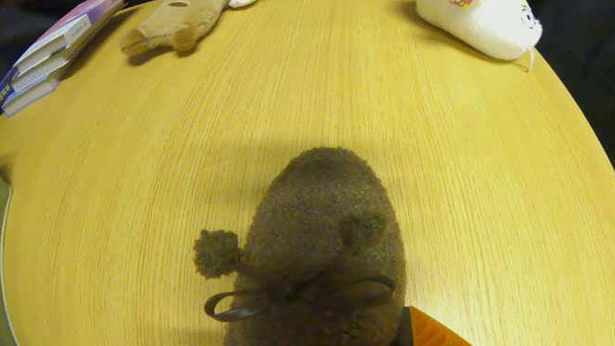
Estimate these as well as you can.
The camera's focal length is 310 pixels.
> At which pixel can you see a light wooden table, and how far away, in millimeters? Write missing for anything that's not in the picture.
x=518, y=216, 191 mm
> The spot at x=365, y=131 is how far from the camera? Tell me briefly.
The depth is 248 mm.
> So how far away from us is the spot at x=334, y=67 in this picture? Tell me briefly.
The depth is 301 mm.
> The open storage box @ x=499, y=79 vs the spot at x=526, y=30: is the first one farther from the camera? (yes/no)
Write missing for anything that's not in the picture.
missing
